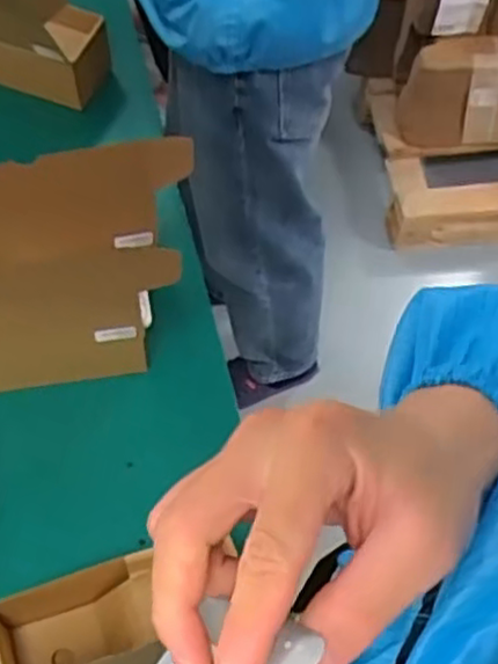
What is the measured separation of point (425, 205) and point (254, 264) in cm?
73.2

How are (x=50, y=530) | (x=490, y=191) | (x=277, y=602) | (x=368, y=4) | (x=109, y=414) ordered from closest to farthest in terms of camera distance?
(x=277, y=602) < (x=50, y=530) < (x=109, y=414) < (x=368, y=4) < (x=490, y=191)

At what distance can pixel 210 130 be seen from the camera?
41.46 inches

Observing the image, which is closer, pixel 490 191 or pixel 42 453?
pixel 42 453

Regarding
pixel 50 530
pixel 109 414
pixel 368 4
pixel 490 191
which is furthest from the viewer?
pixel 490 191

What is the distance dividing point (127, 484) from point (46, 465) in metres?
0.083

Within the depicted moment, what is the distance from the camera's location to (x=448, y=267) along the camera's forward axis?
197.0 centimetres

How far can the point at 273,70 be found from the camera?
0.966 m

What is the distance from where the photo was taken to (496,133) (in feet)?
6.556

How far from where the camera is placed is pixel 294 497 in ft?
0.872

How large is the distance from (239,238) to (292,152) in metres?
0.225

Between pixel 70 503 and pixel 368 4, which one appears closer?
pixel 70 503

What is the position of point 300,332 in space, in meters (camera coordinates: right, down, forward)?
(0.099, 0.002, 1.549)

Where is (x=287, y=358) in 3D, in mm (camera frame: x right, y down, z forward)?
(79, 57, 1638)

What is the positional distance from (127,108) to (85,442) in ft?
1.746

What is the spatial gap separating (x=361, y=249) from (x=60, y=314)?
4.353 ft

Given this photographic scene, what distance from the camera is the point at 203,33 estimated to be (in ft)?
2.916

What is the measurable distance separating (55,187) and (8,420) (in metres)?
0.241

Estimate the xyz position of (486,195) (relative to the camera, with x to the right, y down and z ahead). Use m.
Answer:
(0.552, -0.313, 1.933)

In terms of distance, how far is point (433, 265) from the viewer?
6.408 feet

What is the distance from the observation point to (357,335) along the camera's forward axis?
1940 millimetres

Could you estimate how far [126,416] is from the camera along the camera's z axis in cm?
80.7

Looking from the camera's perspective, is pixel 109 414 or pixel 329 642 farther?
pixel 109 414
